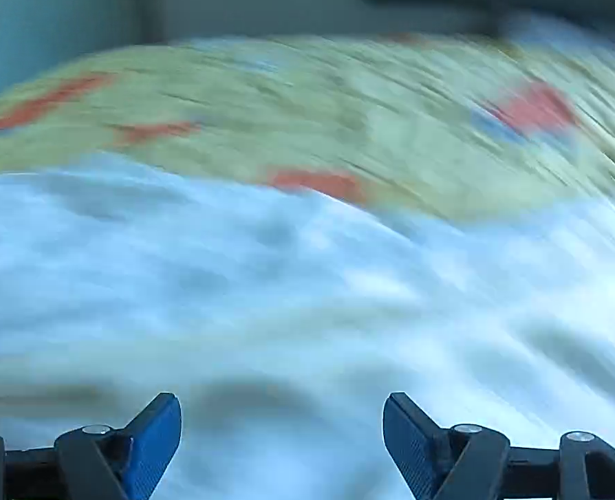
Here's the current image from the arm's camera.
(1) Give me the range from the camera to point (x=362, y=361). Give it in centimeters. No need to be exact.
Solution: Roughly 20 cm.
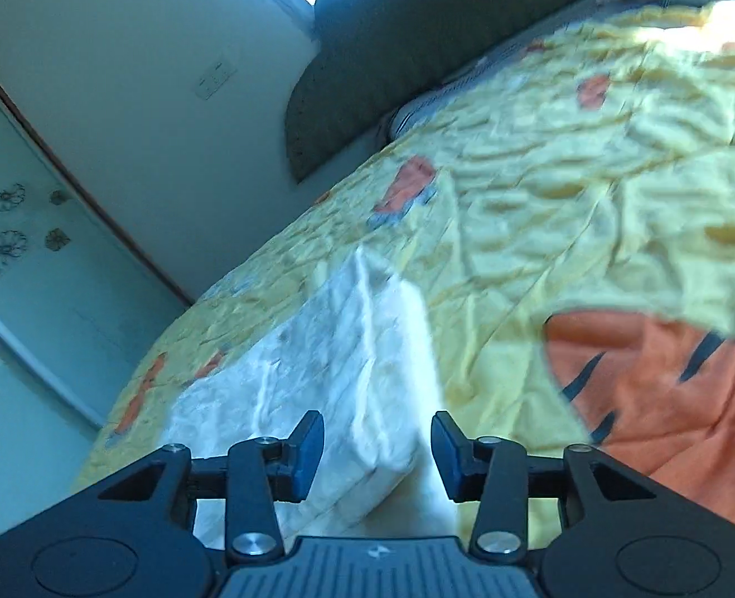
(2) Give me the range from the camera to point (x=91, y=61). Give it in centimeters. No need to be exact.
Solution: Roughly 122 cm.
